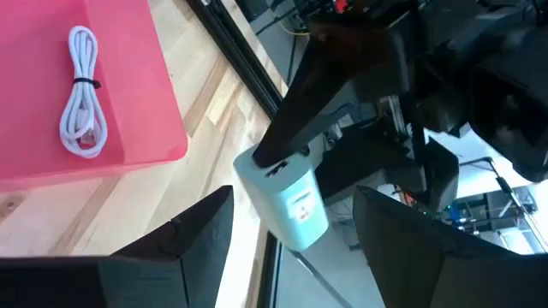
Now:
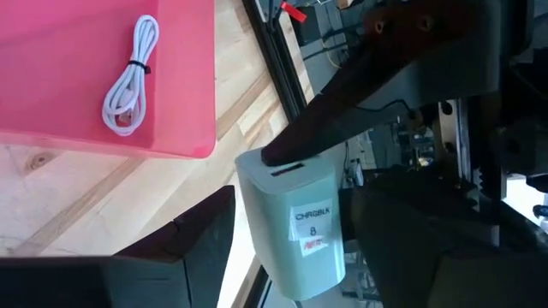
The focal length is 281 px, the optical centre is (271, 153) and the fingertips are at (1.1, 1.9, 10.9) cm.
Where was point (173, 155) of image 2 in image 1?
[148, 163]
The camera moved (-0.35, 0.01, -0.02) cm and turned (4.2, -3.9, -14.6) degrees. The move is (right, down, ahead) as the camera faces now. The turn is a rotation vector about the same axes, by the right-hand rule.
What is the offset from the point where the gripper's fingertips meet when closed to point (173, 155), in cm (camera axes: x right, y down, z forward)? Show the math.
Same point in image 1: (148, 163)
Lens distortion: small
With the camera's turn undone = (148, 163) rotated by (-4.2, 3.9, 14.6) degrees = (169, 155)
Shift in x = 169 − 173 = -4 px, too small to triangulate
Estimated depth ≈ 22.7 cm
Right of the camera = (x − centre x) × depth ÷ focal length = (173 − 271) × 22.7 ÷ 281 = -7.9 cm
Down from the camera = (y − centre y) × depth ÷ focal length = (155 − 153) × 22.7 ÷ 281 = 0.2 cm
Offset = (right, down, depth) − fingertips = (-7.9, 0.2, 22.7) − (1.1, 1.9, 10.9) = (-9.0, -1.7, 11.8) cm
Is that point where the fingertips would close? no
